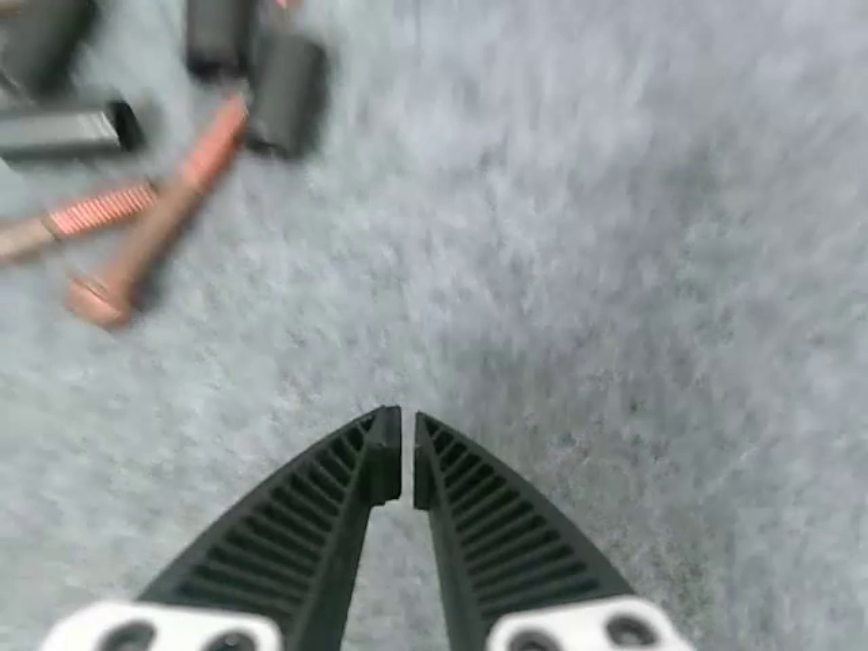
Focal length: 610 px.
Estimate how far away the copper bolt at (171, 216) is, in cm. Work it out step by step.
Actual size ≈ 6.6 cm
Opposite edges: (84, 317), (237, 141)
Size in pixels = √((237 − 84)² + (317 − 141)²) = 233 px
Depth = focal length × actual size / size in pixels = 610 × 6.6 / 233 = 17.3 cm
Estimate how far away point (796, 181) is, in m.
0.182
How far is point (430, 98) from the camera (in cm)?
18.7
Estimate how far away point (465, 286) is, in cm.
17.7
